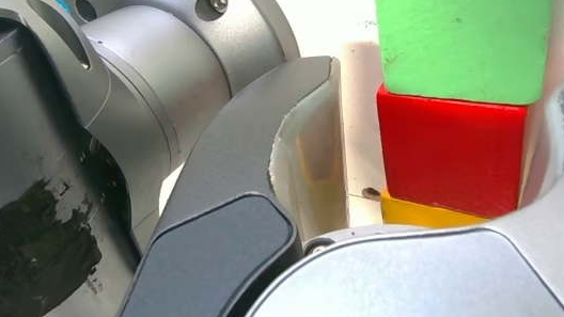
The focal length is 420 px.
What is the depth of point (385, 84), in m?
0.121
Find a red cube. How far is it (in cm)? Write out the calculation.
Pixel: (452, 146)
Opposite edges: (381, 144), (522, 164)
Apparent size = sqrt((522 - 381)^2 + (164 - 144)^2) = 142 px
Physical size ≈ 3.9 cm
Depth = focal length * physical size / apparent size = 420 * 3.9 / 142 = 11.5 cm
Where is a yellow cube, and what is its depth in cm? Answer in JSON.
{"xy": [431, 214], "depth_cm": 13.2}
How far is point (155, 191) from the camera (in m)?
0.149
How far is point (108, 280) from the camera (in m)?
0.137
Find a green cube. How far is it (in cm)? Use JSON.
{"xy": [467, 8], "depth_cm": 9.7}
